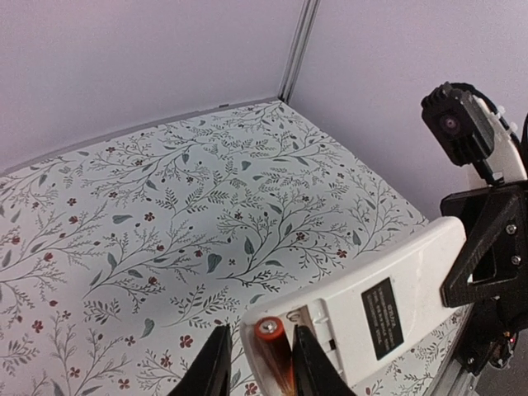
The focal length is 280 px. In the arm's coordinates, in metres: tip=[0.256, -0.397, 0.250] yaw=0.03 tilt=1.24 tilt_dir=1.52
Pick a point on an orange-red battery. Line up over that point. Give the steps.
Orange-red battery: at (270, 334)
Spot straight below the gripper: (262, 339)
Error right in the picture ≈ 0.002 m
Error up in the picture ≈ 0.002 m
Picture right, in the arm's axes = (cos(yaw), sin(yaw)) = (cos(0.03), sin(0.03)) = (1.000, 0.030)
Picture up, in the arm's axes = (-sin(yaw), cos(yaw)) = (-0.030, 1.000)
Move = error right × picture right + error up × picture up = 0.002 × (1.000, 0.030) + 0.002 × (-0.030, 1.000) = (0.002, 0.002) m
New position = tip + move = (0.256, -0.397) + (0.002, 0.002) = (0.258, -0.395) m
Length of the move = √(0.002² + 0.002²) = 0.003 m
Lined up before the move (within 0.02 m)? 0.003 < 0.02, so yes
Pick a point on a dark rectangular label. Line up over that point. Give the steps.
Dark rectangular label: at (378, 299)
Spot straight below the gripper: (262, 339)
Error right in the picture ≈ 0.050 m
Error up in the picture ≈ 0.018 m
Picture right, in the arm's axes = (cos(yaw), sin(yaw)) = (cos(0.03), sin(0.03)) = (1.000, 0.030)
Picture up, in the arm's axes = (-sin(yaw), cos(yaw)) = (-0.030, 1.000)
Move = error right × picture right + error up × picture up = 0.050 × (1.000, 0.030) + 0.018 × (-0.030, 1.000) = (0.049, 0.019) m
New position = tip + move = (0.256, -0.397) + (0.049, 0.019) = (0.305, -0.378) m
Length of the move = √(0.049² + 0.019²) = 0.053 m
Lined up before the move (within 0.02 m)? 0.053 ≥ 0.02, so no
